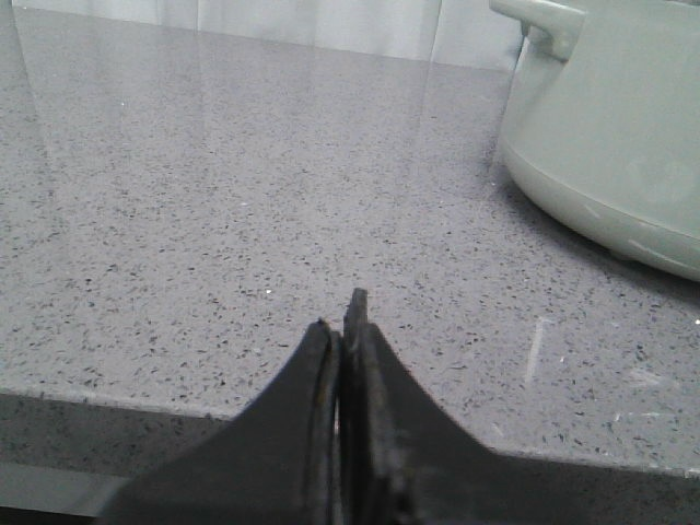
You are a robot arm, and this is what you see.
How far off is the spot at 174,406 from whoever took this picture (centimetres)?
18 centimetres.
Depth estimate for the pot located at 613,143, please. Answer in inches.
10 inches.
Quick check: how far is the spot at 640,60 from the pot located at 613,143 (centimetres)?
4 centimetres.
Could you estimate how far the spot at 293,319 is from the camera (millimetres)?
228 millimetres.
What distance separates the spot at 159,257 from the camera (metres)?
0.26 metres.
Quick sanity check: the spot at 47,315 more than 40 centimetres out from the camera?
No.
